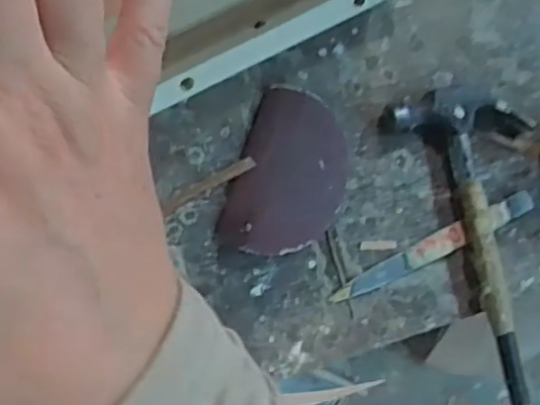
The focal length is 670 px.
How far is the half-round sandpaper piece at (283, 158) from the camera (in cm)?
48.3
